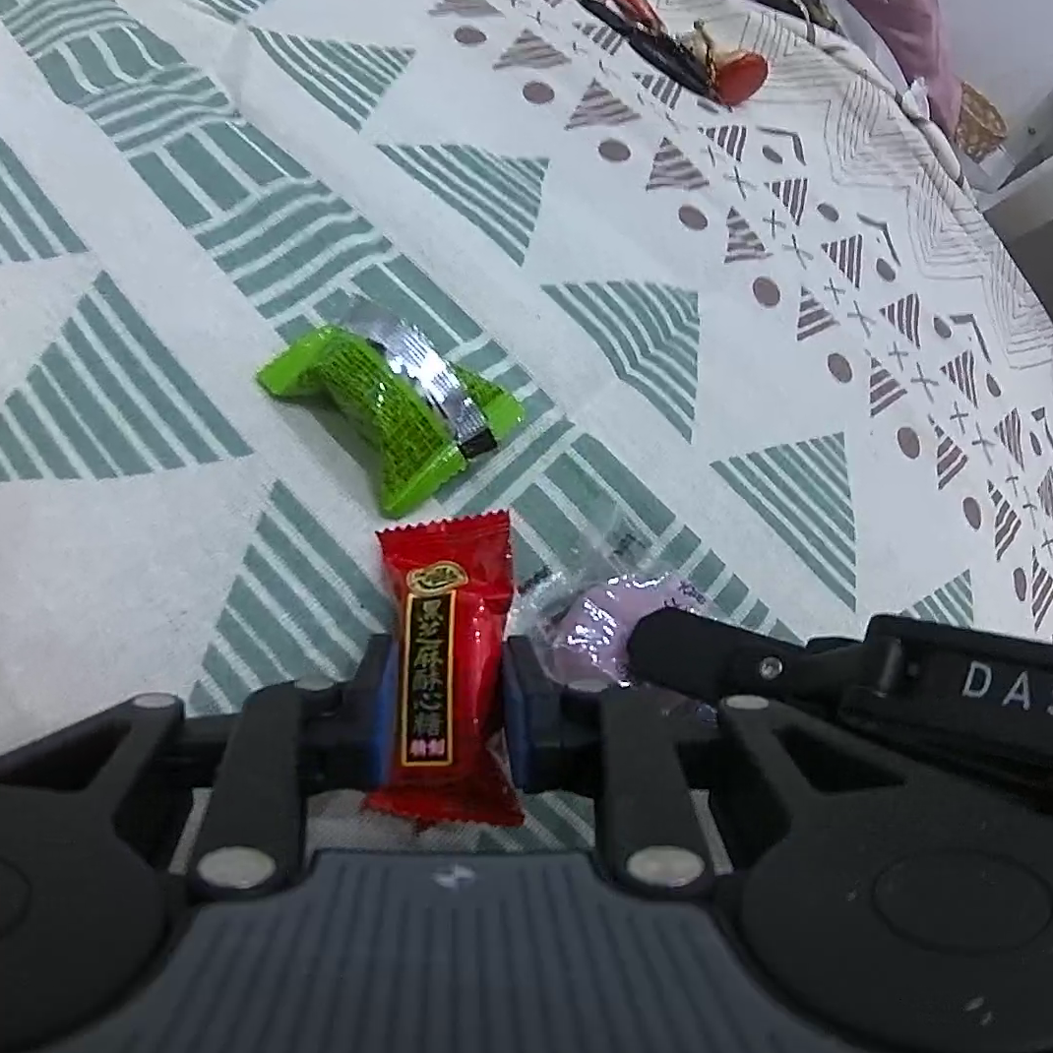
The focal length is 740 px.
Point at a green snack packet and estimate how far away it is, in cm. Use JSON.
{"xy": [431, 414], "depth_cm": 18.1}
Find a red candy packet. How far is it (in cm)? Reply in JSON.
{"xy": [448, 570], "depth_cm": 15.7}
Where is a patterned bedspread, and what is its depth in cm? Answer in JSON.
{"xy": [70, 188], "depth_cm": 20.2}
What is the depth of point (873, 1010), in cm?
3.7
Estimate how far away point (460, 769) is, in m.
0.125
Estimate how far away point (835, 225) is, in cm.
36.0
